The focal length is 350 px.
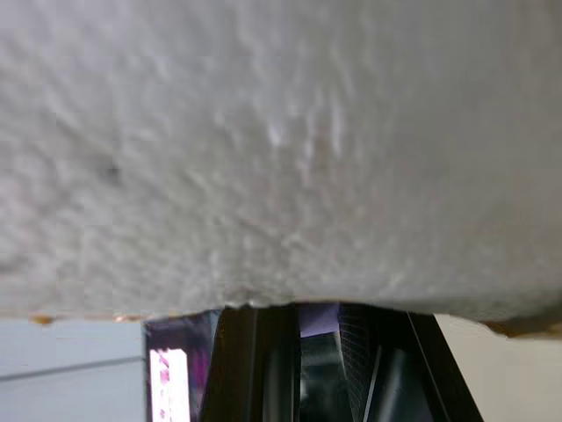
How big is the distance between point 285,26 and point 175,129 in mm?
18

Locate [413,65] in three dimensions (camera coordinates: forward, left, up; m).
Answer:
(0.041, -0.016, 0.018)

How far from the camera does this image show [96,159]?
0.044m

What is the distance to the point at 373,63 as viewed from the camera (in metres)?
0.041

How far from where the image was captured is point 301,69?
0.041 meters

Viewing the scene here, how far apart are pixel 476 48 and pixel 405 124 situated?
11 millimetres

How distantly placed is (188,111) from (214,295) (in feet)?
0.100

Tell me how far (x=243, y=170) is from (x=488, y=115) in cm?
3.2

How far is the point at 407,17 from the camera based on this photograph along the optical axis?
0.038 meters

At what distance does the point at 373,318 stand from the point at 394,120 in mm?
39

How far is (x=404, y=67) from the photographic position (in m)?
0.041

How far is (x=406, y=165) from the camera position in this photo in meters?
0.047

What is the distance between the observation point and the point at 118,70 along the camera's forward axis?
0.040 metres

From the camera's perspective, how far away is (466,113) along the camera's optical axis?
0.044m

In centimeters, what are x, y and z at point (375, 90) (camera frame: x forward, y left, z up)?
(4.2, -1.1, 1.5)

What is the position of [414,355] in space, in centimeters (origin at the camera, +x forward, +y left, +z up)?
(6.0, -2.3, -2.5)

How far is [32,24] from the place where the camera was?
0.119ft

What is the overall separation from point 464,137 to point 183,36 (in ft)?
0.123
